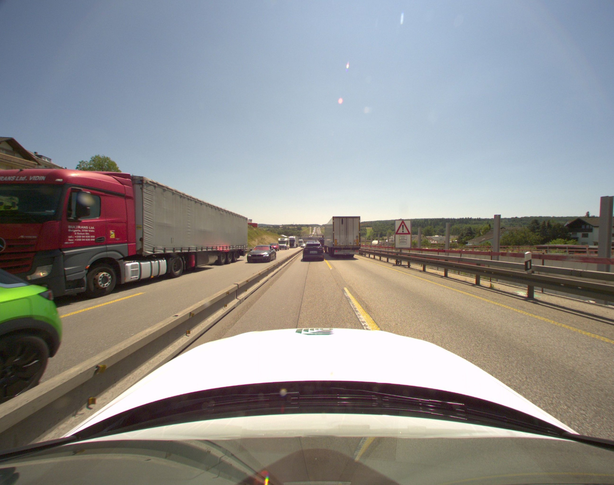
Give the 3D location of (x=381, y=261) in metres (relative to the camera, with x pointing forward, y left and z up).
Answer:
(18.39, -5.63, -1.61)

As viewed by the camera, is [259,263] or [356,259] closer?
[259,263]

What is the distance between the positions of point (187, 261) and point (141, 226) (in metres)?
3.37

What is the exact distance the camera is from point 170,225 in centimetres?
997

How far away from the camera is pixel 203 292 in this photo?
7205mm

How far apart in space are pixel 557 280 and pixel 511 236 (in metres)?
87.8

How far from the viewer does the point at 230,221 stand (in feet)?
56.9

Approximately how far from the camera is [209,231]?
45.3 feet

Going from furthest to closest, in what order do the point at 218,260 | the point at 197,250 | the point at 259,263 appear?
the point at 259,263 → the point at 218,260 → the point at 197,250

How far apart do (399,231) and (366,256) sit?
9316 mm

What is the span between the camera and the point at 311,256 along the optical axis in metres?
18.4

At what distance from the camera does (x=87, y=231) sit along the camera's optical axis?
6407mm

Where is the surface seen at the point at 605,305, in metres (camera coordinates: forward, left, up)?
(5.43, -6.95, -1.49)

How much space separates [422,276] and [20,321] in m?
11.0

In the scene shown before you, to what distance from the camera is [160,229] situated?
9.39 m

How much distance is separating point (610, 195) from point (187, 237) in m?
17.5

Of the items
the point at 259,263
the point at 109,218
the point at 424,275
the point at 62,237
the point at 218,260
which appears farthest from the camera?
the point at 259,263

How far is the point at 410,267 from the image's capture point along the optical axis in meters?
13.6

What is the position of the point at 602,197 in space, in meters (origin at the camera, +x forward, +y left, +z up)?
(8.53, -10.83, 1.59)

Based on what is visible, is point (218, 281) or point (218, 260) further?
point (218, 260)

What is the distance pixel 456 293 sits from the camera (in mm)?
6766

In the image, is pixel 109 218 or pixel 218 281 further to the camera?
pixel 218 281

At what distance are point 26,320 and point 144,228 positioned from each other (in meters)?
7.13
